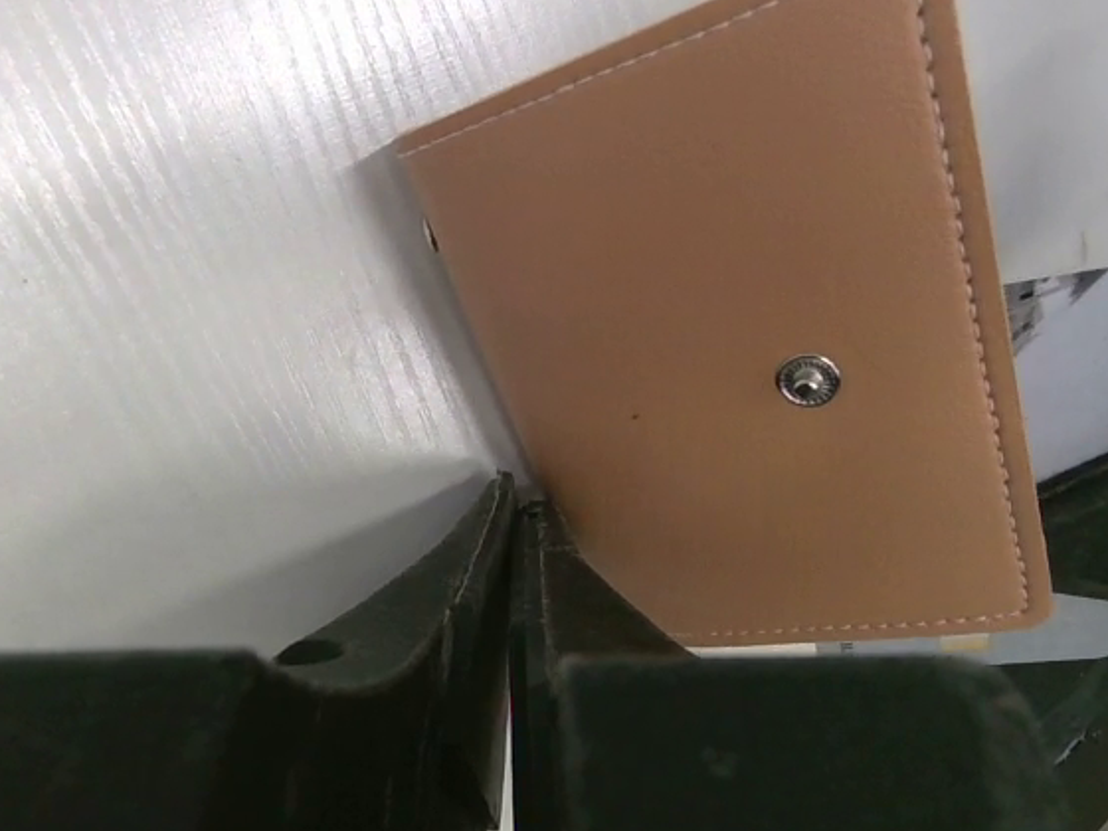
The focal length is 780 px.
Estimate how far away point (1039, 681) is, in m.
0.275
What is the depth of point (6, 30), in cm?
10.3
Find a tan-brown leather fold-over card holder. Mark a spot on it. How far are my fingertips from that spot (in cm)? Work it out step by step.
Where the fingertips would meet: at (514, 519), depth ≈ 14.9 cm
Tan-brown leather fold-over card holder: at (733, 194), depth ≈ 10.2 cm
Ahead = object depth − fingertip depth = 10.2 − 14.9 = -4.7 cm
Right of the fingertips ≈ 3.1 cm
Down from the fingertips ≈ -4.9 cm
Total distance = √(ahead² + right² + down²) = √((-4.7)² + 3.1² + (-4.9)²) = 7.5 cm
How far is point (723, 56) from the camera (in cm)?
9.5
